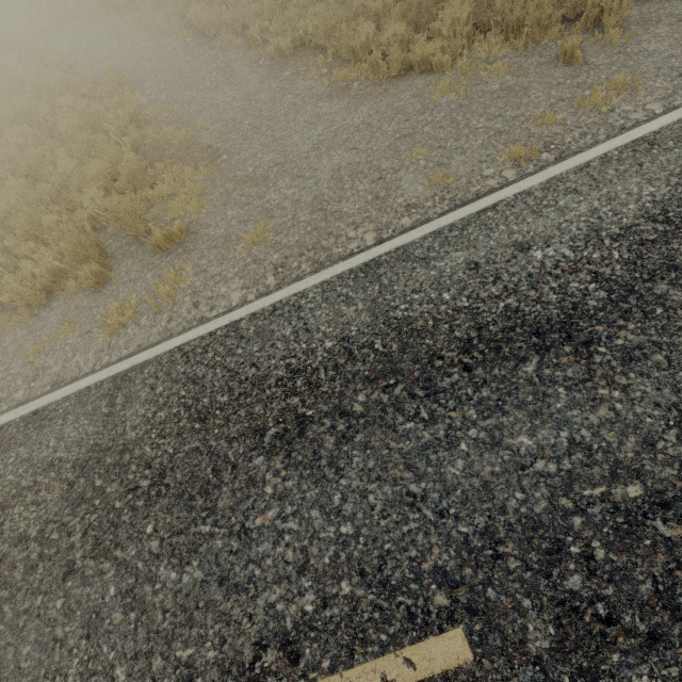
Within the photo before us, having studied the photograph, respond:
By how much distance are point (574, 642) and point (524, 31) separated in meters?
7.83

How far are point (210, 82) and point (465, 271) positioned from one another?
939cm

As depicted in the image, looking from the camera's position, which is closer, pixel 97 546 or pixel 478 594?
pixel 478 594

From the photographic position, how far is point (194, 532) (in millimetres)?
3070

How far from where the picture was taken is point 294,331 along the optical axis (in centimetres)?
393

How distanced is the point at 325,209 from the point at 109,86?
1023 centimetres

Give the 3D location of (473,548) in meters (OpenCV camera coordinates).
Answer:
(0.97, 1.51, 2.48)

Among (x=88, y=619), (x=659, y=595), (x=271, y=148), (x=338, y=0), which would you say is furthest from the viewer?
(x=338, y=0)

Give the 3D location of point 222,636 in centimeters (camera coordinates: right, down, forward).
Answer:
(-92, 228, 263)

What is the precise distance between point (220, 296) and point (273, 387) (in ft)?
6.17

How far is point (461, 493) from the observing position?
2.67 metres

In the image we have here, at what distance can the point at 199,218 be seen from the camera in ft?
19.2

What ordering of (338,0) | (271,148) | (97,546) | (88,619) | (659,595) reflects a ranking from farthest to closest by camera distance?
(338,0)
(271,148)
(97,546)
(88,619)
(659,595)

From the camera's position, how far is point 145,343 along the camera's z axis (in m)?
4.68

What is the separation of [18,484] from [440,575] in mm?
4626

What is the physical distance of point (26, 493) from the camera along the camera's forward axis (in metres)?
3.79

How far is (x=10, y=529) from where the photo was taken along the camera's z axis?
362 cm

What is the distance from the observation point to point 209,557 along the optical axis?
9.61ft

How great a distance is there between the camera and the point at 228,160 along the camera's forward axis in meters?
6.89

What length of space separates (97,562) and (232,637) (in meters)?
1.56

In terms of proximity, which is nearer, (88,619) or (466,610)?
(466,610)

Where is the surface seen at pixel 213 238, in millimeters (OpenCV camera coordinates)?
(-2051, -1656, 5492)

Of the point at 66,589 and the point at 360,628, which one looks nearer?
the point at 360,628
